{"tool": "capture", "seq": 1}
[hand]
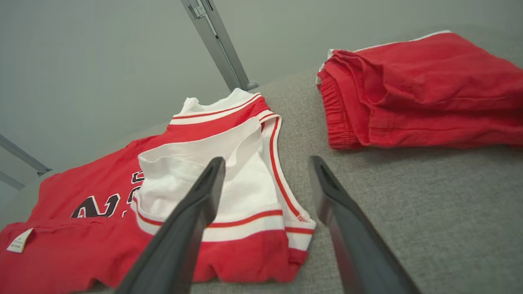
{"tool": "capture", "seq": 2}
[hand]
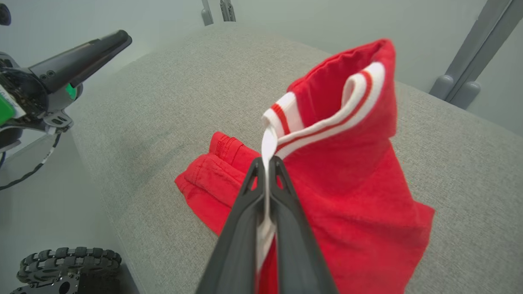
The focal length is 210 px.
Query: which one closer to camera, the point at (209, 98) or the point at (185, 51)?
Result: The point at (209, 98).
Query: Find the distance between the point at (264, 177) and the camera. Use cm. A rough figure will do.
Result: Approx. 9 cm.
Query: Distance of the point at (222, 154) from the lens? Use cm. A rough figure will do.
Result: Approx. 26 cm.
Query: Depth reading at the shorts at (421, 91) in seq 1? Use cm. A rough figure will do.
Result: Approx. 13 cm.
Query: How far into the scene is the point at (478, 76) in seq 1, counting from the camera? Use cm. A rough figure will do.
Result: Approx. 12 cm.
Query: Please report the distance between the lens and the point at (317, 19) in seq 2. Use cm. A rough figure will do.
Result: Approx. 71 cm.
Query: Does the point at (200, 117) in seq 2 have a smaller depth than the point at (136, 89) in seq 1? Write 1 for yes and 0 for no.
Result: 1
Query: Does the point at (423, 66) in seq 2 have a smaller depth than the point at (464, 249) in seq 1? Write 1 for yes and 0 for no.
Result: 0
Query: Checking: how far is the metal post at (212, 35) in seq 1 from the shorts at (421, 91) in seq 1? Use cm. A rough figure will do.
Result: Approx. 58 cm.
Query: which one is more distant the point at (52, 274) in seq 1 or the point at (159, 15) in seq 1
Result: The point at (159, 15) in seq 1.
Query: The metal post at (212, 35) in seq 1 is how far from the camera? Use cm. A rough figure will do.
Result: Approx. 58 cm.
